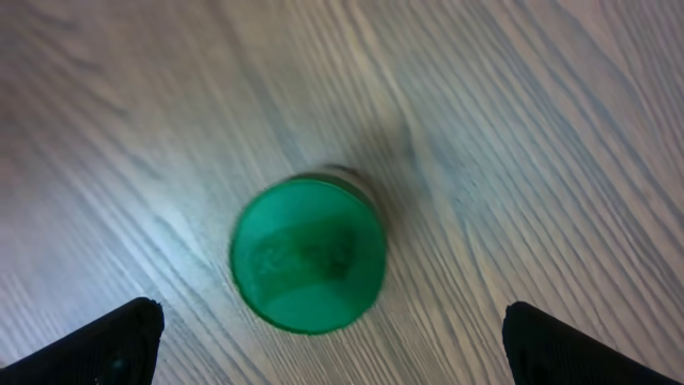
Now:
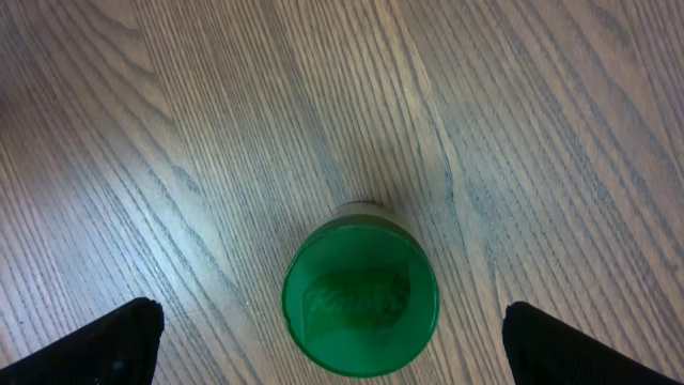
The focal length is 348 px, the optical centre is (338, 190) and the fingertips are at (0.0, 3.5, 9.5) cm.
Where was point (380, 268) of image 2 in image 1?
[322, 222]
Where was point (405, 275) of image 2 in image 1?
[348, 226]
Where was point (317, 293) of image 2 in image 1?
[264, 255]
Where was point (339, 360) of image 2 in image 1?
[296, 320]
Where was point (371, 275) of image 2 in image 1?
[314, 230]
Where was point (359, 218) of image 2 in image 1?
[302, 176]
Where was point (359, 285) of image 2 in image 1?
[303, 241]
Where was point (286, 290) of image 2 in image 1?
[234, 256]
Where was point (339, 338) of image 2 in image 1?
[293, 298]
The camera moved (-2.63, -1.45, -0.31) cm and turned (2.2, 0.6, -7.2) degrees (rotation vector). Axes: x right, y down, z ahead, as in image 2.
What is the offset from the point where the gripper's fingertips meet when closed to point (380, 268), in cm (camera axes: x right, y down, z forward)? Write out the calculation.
Same point in image 1: (322, 222)
Lens distortion: small
Without the rotation = (322, 222) rotated by (-2.2, -0.6, 7.2) degrees = (314, 233)
Shift in x = 314 − 380 = -66 px
Pixels from centre = 314 − 338 = -24 px
Depth = (focal length × move right − pixels from centre × move ahead) ÷ shift = (348 × (-2.63) − (-24) × (-0.31)) ÷ (-66) = (-915.24 − 7.44) ÷ (-66) = -922.68 ÷ (-66) = 14.0 cm
Right of the camera = (x − centre x) × depth ÷ focal length = (380 − 338) × 14.0 ÷ 348 = 1.7 cm
Down from the camera = (y − centre y) × depth ÷ focal length = (268 − 190) × 14.0 ÷ 348 = 3.1 cm
From the fingertips = (right, down, depth) − fingertips = (1.7, 3.1, 14.0) − (0.0, 3.5, 9.5) = (1.7, -0.4, 4.5) cm
If I closed now, would that point be between the fingertips? no
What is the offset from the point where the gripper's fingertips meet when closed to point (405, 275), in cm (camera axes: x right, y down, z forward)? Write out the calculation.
Same point in image 1: (348, 226)
Lens distortion: small
Without the rotation = (348, 226) rotated by (-2.2, -0.6, 7.2) degrees = (339, 240)
Shift in x = 339 − 405 = -66 px
Pixels from centre = 339 − 338 = 1 px
Depth = (focal length × move right − pixels from centre × move ahead) ÷ shift = (348 × (-2.63) − 1 × (-0.31)) ÷ (-66) = (-915.24 − (-0.31)) ÷ (-66) = -914.93 ÷ (-66) = 13.9 cm
Right of the camera = (x − centre x) × depth ÷ focal length = (405 − 338) × 13.9 ÷ 348 = 2.7 cm
Down from the camera = (y − centre y) × depth ÷ focal length = (275 − 190) × 13.9 ÷ 348 = 3.4 cm
From the fingertips = (right, down, depth) − fingertips = (2.7, 3.4, 13.9) − (0.0, 3.5, 9.5) = (2.7, -0.1, 4.4) cm
If I closed now, would that point be between the fingertips? no
